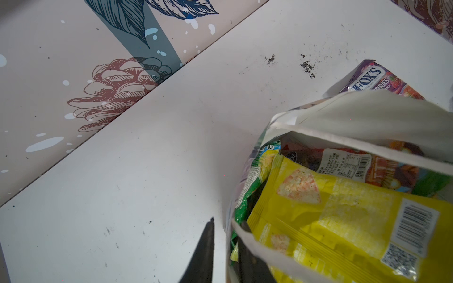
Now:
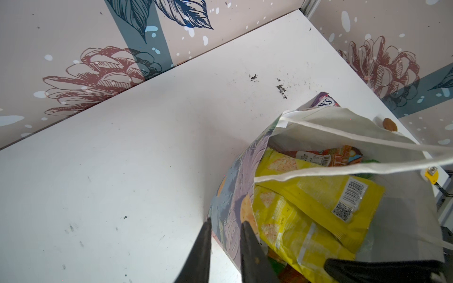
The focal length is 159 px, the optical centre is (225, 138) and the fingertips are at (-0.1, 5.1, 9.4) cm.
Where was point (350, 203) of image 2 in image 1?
[411, 246]
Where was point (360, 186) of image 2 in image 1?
[425, 214]
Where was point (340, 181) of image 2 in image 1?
[387, 205]
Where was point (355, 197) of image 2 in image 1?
[419, 236]
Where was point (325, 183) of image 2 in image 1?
[363, 211]
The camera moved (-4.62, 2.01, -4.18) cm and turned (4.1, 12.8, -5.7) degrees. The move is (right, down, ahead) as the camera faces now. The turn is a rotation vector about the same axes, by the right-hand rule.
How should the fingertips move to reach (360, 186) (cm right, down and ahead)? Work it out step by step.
Same point in image 1: (425, 214)
Lens distortion: small
With the camera's turn undone = (425, 214) rotated by (-4.1, -12.8, 5.7) degrees = (350, 226)
Disparity in y = 226 - 186 = 40 px
Pixels from centre = 226 - 138 = 88 px
Depth = (focal length * move down - pixels from centre * move ahead) / disparity = (159 * 2.01 - 88 * (-4.18)) / 40 = (319.59 - (-367.84)) / 40 = 687.43 / 40 = 17.2 cm
Right of the camera: about 14.6 cm
Down from the camera: about 4.9 cm
From the fingertips = (right, down, depth) - fingertips = (14.6, 4.9, 17.2) - (-0.1, 5.1, 9.4) = (14.7, -0.2, 7.8) cm
Between the fingers? no
